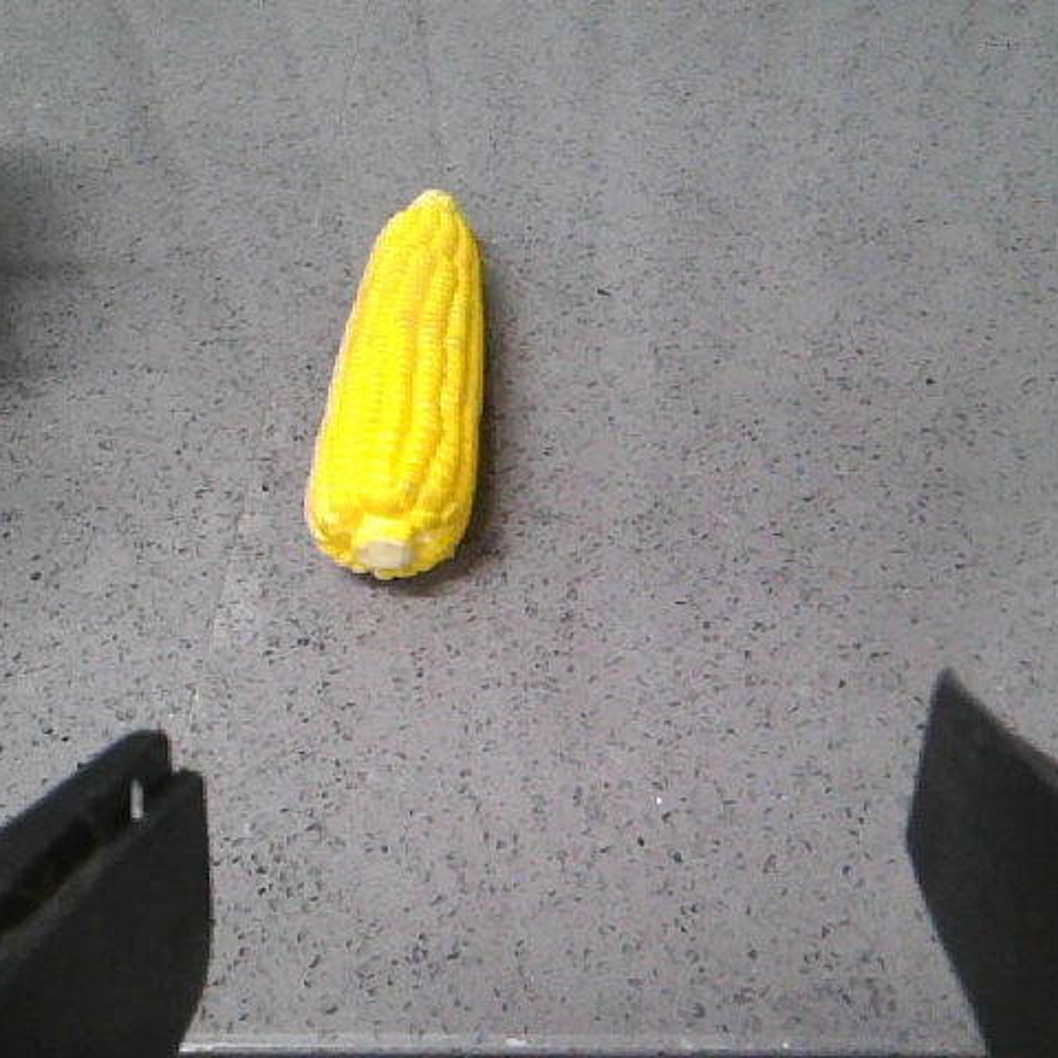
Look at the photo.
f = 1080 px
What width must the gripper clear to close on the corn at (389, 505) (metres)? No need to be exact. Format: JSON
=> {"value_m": 0.05}
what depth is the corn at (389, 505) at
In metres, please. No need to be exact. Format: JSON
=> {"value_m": 0.31}
